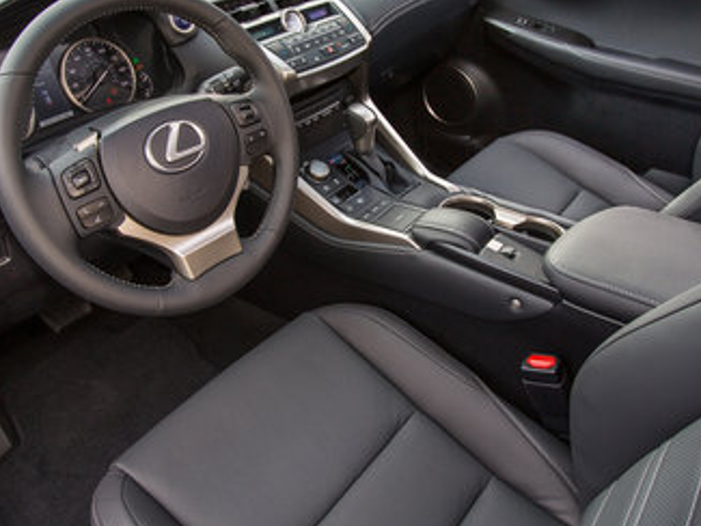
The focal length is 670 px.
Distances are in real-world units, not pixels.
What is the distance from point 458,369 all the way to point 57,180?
739 millimetres

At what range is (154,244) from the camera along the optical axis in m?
1.12

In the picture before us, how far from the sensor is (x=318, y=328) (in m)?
1.27

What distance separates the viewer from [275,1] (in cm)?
170

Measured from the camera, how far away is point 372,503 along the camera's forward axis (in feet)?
3.46

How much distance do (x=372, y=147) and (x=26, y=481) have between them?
1.20 metres

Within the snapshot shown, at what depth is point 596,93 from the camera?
214 centimetres

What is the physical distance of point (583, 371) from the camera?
93cm

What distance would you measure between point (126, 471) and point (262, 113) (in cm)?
65

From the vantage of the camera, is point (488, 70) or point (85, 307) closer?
point (85, 307)

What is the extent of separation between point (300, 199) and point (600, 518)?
101cm

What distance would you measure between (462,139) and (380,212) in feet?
3.15

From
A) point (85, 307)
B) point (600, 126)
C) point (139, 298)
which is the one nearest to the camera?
point (139, 298)

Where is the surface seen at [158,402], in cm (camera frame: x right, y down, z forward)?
(-51, 37, 184)

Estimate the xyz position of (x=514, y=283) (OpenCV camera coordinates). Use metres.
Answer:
(0.31, 0.04, 1.29)

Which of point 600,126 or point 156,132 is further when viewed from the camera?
point 600,126

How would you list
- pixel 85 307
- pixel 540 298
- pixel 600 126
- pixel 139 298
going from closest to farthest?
pixel 139 298, pixel 540 298, pixel 85 307, pixel 600 126

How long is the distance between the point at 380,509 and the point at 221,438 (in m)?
0.27

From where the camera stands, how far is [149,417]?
5.92 ft

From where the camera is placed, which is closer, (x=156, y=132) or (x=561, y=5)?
(x=156, y=132)

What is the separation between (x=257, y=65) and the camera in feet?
3.97

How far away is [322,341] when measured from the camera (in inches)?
49.2

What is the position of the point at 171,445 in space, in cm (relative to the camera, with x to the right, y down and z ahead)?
(-28, 28, 109)
